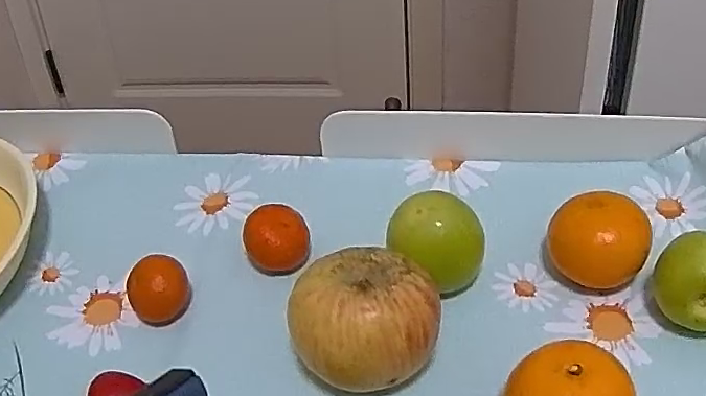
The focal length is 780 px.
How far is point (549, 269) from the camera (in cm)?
45.2
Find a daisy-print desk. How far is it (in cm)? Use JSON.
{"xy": [276, 180], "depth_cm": 50.4}
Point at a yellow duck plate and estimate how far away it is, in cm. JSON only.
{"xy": [9, 180], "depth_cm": 47.7}
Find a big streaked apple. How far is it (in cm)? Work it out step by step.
Location: (365, 318)
Edge pixels: (286, 321), (440, 321)
Size in the image = 440 - 286 = 154 px
Actual size ≈ 7.3 cm
Distance from the camera = focal length * actual size / size in the image = 780 * 7.3 / 154 = 37.0 cm
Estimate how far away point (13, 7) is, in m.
1.40
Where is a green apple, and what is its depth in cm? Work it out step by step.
Location: (435, 227)
Edge pixels: (401, 204), (480, 272)
Size in the image = sqrt((480 - 401)^2 + (272 - 204)^2) = 104 px
Actual size ≈ 5.6 cm
Distance from the camera = focal length * actual size / size in the image = 780 * 5.6 / 104 = 42.0 cm
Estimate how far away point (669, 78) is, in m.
0.56
